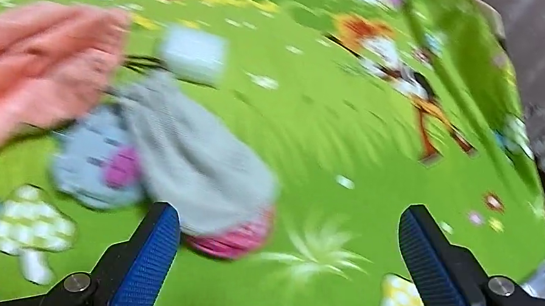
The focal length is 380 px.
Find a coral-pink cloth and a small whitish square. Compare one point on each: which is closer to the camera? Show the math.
Coral-pink cloth: pixel (27, 71), depth ≈ 23.5 cm
Small whitish square: pixel (194, 53), depth ≈ 32.1 cm
Depths: 23.5 < 32.1
Closer: coral-pink cloth
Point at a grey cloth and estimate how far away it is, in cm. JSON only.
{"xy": [197, 156], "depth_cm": 24.7}
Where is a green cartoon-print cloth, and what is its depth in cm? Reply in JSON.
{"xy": [355, 126], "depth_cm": 38.0}
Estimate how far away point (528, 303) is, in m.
0.063
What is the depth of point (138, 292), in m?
0.080
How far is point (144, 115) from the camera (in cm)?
24.6
